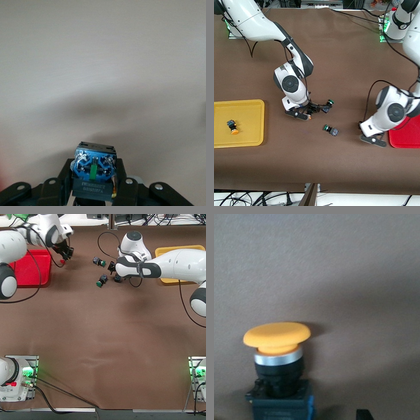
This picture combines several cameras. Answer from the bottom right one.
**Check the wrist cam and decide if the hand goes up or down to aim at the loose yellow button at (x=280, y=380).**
Up.

